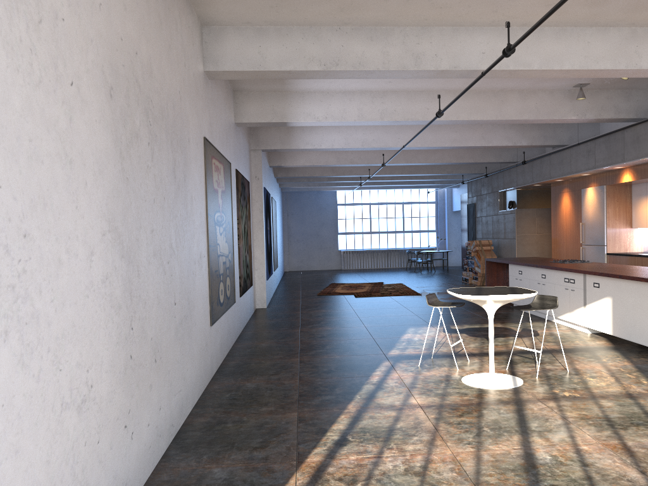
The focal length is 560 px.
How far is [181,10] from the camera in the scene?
205 inches

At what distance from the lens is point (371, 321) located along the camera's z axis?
10.1 metres

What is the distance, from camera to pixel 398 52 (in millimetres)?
6517

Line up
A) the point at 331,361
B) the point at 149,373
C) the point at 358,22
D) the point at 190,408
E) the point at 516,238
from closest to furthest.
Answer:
the point at 149,373 → the point at 190,408 → the point at 358,22 → the point at 331,361 → the point at 516,238

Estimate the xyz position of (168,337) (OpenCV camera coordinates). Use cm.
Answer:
(-139, 64, 436)

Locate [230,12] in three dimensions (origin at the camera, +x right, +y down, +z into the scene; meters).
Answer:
(-1.25, -2.59, 5.99)

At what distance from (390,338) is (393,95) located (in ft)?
13.4

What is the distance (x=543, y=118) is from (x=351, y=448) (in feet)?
24.7

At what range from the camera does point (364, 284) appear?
17.1 metres

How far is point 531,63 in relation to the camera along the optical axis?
21.8ft

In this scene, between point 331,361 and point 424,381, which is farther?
point 331,361

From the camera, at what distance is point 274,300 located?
13.7 meters

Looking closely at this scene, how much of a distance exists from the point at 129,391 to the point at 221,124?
5017mm

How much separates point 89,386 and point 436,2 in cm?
503

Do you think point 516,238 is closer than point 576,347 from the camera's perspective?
No

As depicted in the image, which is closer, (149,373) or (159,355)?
(149,373)

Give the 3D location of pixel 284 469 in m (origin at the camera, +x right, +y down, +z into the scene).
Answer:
(-0.43, 1.44, 3.77)

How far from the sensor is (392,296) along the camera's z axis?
1396 centimetres

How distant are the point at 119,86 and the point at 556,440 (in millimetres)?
3844

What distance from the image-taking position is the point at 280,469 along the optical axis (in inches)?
149

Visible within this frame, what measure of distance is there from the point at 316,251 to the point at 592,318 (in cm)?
1804

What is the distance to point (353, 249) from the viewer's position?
25.7m

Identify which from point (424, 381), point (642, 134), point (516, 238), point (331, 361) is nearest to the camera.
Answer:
point (424, 381)
